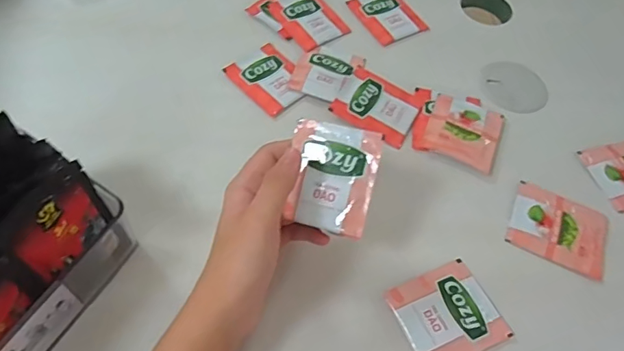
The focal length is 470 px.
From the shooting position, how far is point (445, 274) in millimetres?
390

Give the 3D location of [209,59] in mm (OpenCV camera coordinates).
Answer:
(-106, -120, 476)

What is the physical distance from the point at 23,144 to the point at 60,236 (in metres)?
0.065

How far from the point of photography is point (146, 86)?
17.67 inches

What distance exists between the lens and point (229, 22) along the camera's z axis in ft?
1.667

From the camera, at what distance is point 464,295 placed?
1.251ft

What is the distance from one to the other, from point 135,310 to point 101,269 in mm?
42

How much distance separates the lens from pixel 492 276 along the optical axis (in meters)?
0.395

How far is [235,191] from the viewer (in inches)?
12.93

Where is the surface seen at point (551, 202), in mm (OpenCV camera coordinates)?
(209, 23, 436)

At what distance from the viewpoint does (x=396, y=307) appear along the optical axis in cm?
36.9

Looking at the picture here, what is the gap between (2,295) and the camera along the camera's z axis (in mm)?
268

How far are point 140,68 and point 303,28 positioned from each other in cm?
17.7

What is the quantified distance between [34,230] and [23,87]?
210 mm

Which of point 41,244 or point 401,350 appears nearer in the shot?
point 41,244

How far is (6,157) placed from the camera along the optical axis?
0.284 m

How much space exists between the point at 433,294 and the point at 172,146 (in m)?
0.253

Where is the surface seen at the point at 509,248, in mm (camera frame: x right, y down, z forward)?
(163, 60, 412)

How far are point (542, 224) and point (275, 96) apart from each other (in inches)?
10.33

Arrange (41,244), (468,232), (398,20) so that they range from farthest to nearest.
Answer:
(398,20) > (468,232) > (41,244)

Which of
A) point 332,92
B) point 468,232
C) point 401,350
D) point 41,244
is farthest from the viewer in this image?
point 332,92

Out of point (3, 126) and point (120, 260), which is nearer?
point (3, 126)

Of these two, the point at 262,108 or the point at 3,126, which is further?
the point at 262,108
